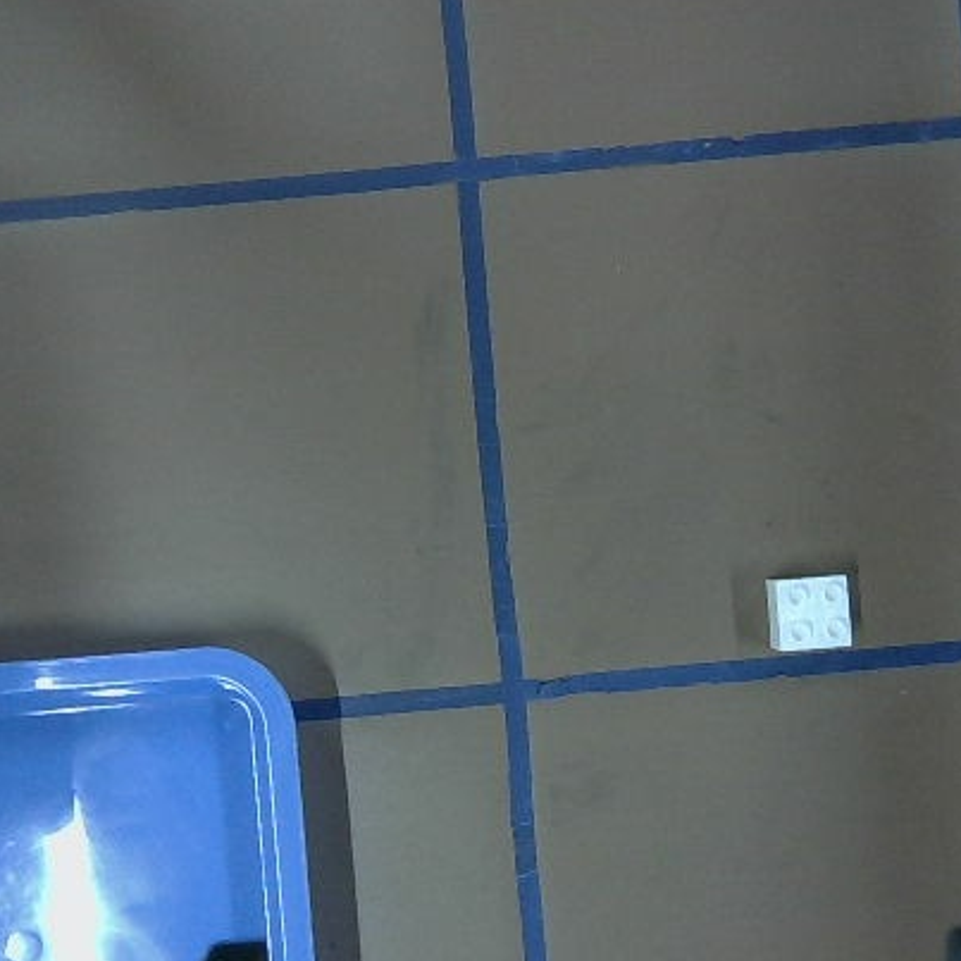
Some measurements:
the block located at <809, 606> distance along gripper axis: 33.6 centimeters
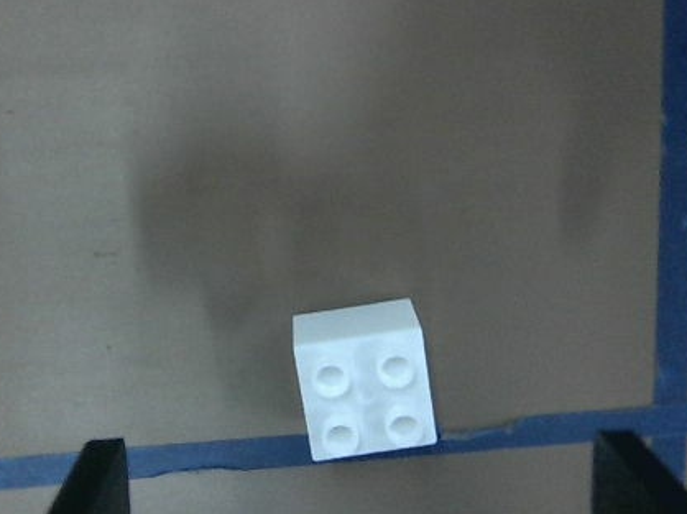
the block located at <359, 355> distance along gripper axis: 2.9 centimeters
